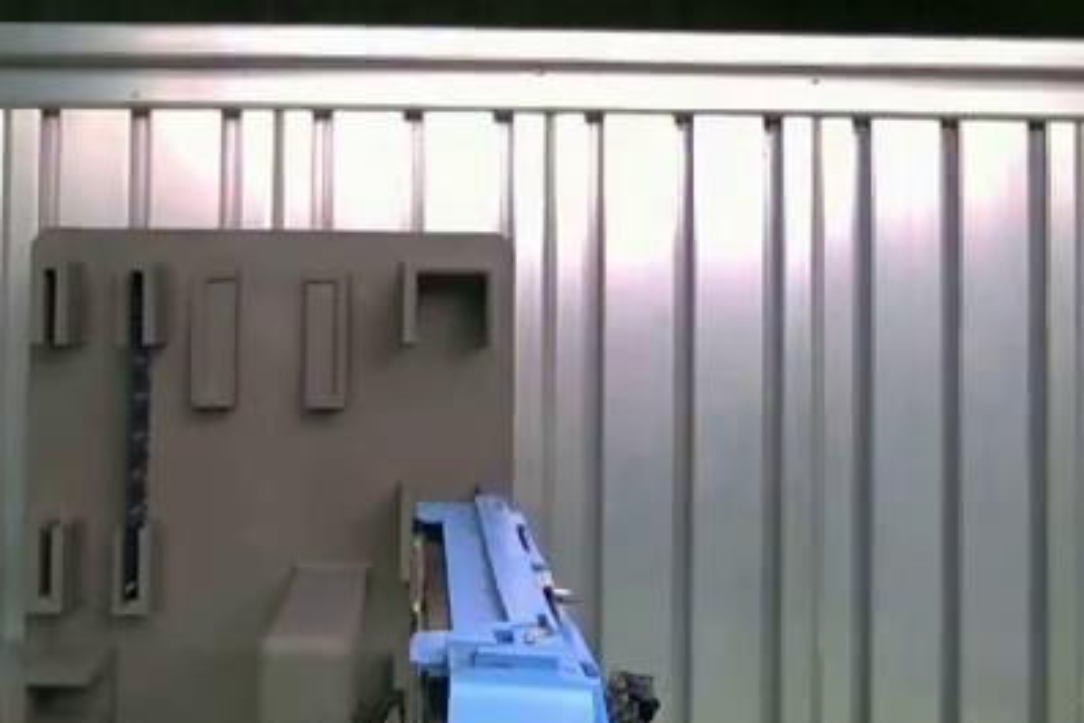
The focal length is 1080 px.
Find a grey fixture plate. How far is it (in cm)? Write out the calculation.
Pixel: (268, 478)
Edge pixels: (25, 488), (509, 488)
Apparent span = 509 - 25 = 484 px
Physical span ≈ 20.6 cm
Depth = focal length × physical span / apparent span = 1080 × 20.6 / 484 = 46.0 cm
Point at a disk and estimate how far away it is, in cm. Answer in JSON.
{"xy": [501, 664], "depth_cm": 13.8}
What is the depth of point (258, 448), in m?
0.459
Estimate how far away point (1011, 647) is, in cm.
47.1
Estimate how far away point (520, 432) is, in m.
0.472
